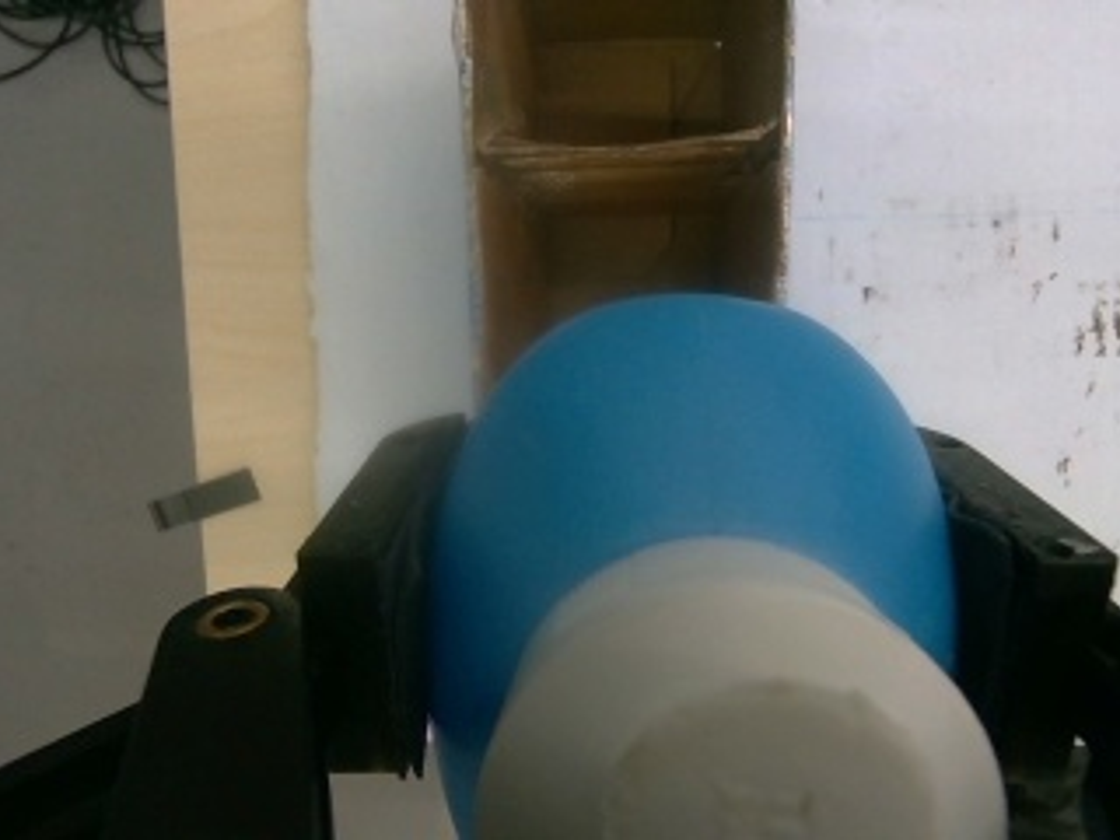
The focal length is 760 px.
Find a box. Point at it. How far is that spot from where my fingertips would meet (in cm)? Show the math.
Where the fingertips would meet: at (653, 471), depth ≈ 11.4 cm
Box: at (628, 92), depth ≈ 39.6 cm
Forward = object depth - fingertip depth = 39.6 - 11.4 = 28.2 cm
Right of the fingertips ≈ 1.1 cm
Down from the fingertips ≈ -17.9 cm
Distance = sqrt(forward^2 + right^2 + down^2) = sqrt(28.2^2 + 1.1^2 + (-17.9)^2) = 33.4 cm
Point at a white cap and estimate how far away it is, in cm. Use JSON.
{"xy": [729, 708], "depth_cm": 5.2}
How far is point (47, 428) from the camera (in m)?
1.134
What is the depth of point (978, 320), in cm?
40.8
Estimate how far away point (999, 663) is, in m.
0.078
